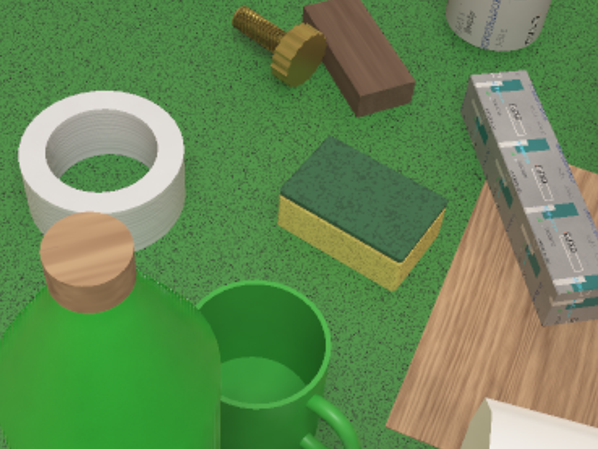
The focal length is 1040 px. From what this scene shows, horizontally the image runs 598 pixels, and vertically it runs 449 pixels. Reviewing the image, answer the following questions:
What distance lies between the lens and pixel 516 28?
83.8cm

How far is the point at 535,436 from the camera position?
0.229 m

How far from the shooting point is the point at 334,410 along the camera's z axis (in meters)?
0.566

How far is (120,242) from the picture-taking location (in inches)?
13.29

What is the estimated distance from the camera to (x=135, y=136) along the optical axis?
74.7 centimetres

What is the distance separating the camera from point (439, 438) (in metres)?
0.644

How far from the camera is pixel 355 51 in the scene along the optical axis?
816mm

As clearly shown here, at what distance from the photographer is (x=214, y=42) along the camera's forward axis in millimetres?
848
